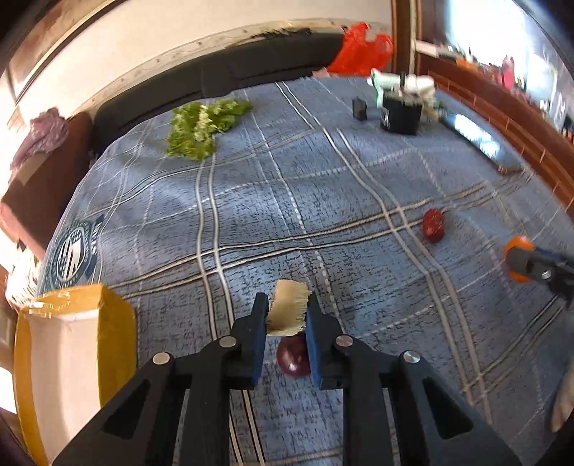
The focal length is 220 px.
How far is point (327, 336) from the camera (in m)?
0.084
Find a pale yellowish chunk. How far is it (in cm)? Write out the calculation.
Location: (289, 312)
Edge pixels: (282, 336), (293, 280)
Apparent size = √((293 − 282)² + (336 − 280)²) = 57 px
Physical size ≈ 3.1 cm
Distance from the camera = focal length × physical size / apparent size = 220 × 3.1 / 57 = 12.0 cm
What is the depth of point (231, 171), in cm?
23.0
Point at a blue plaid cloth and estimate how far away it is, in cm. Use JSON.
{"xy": [287, 187], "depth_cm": 20.1}
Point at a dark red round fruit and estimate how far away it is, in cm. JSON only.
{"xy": [293, 357], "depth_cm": 10.8}
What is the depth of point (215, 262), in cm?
16.4
